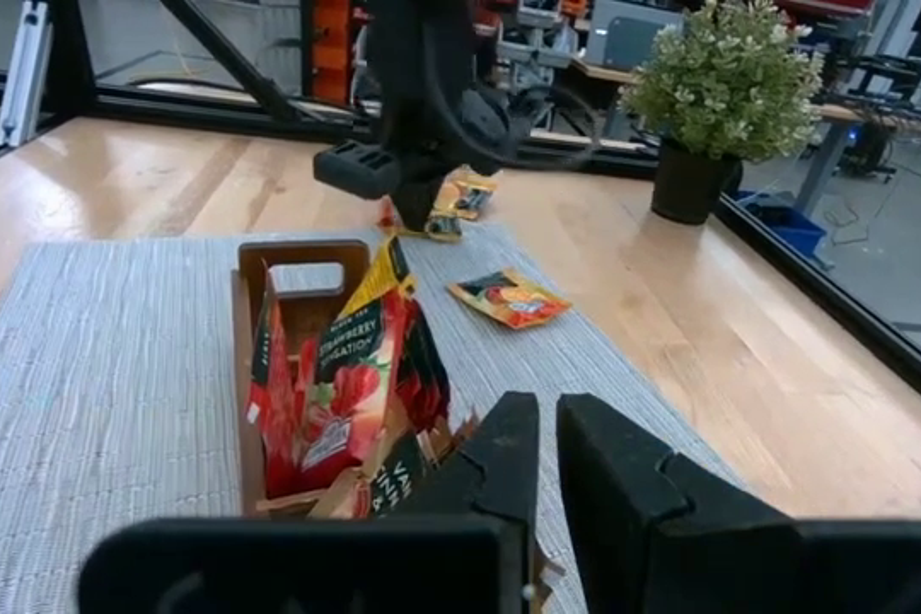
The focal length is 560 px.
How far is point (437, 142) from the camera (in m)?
0.39
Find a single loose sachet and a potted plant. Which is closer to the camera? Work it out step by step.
Single loose sachet: pixel (510, 299), depth ≈ 40.7 cm
Potted plant: pixel (718, 94), depth ≈ 50.0 cm
Compare the depths: 40.7 < 50.0
Closer to the camera: single loose sachet
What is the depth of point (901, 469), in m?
0.33
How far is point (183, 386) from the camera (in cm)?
29.0
